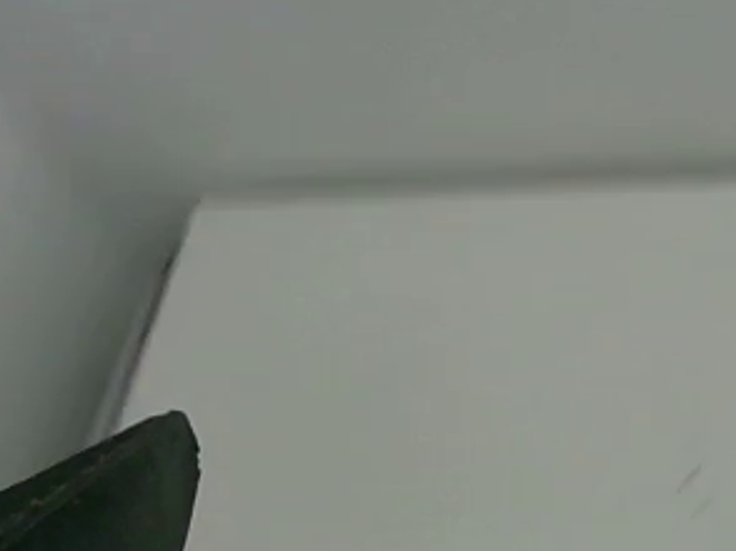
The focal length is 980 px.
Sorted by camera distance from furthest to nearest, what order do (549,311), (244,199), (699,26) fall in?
(244,199) → (549,311) → (699,26)

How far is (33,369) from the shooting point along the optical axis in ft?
2.414

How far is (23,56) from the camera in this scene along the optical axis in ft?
2.201

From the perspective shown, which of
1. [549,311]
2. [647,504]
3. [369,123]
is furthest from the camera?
[369,123]

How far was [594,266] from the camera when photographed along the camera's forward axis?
23.94 inches

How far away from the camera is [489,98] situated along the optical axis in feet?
2.018

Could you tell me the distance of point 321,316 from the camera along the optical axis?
2.117ft

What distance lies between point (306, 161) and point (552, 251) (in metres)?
0.184

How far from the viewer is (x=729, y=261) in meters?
0.580

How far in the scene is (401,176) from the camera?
0.686 metres

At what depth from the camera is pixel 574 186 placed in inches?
25.70

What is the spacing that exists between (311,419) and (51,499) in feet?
1.611

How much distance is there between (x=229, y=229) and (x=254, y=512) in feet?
0.739

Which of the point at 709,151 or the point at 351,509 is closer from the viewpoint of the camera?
the point at 351,509

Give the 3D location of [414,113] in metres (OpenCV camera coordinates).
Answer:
(0.031, -0.103, 0.639)

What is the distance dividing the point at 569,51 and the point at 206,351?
11.72 inches

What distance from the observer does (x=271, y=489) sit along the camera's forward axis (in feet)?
1.889

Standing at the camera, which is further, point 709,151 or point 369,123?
point 369,123

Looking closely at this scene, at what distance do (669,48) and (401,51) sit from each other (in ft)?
0.523

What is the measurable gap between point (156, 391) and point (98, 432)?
83 millimetres

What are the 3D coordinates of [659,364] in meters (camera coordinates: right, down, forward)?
(0.169, 0.052, 0.552)

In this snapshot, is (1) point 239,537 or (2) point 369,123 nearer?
(1) point 239,537

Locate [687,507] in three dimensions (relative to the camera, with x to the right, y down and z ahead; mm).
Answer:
(168, 122, 495)
